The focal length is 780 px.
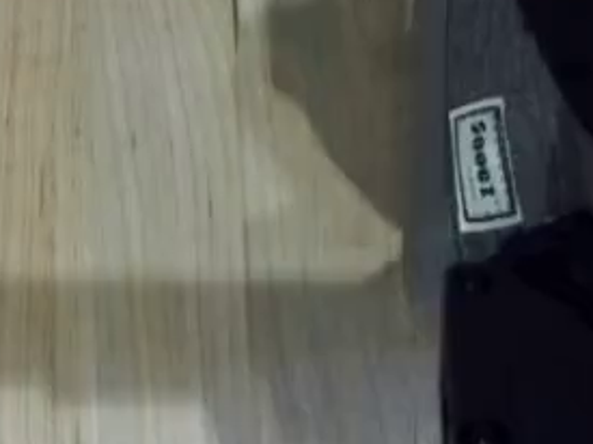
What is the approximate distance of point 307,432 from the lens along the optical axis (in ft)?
0.809

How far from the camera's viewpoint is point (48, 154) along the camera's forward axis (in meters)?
0.254

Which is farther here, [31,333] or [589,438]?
[31,333]

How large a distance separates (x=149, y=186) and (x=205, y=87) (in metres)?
0.037

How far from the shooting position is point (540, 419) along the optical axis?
5.02 inches

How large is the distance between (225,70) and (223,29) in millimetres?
15

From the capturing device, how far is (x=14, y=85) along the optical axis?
256mm

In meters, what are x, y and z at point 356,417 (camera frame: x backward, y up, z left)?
(-0.249, -0.061, -0.019)

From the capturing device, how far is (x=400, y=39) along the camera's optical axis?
273 millimetres

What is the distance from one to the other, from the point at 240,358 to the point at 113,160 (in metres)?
0.073

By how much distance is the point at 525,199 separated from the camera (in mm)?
194

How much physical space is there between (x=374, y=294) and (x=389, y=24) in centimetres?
9.5

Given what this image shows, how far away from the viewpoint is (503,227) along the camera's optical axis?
0.198 meters

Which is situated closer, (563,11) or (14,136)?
(563,11)

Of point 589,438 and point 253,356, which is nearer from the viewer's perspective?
point 589,438

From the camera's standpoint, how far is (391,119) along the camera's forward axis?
0.267 m

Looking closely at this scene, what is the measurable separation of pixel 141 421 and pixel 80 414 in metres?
0.017

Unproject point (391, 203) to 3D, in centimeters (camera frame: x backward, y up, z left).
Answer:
(-26.2, 0.6, -3.2)

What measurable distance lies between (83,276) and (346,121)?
0.311ft

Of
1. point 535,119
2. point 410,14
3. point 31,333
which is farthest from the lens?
point 410,14

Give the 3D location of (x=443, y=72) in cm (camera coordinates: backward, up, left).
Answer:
(-21.5, 4.2, -4.1)

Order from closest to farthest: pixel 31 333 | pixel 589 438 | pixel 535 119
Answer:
pixel 589 438 → pixel 535 119 → pixel 31 333

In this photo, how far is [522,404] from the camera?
131mm
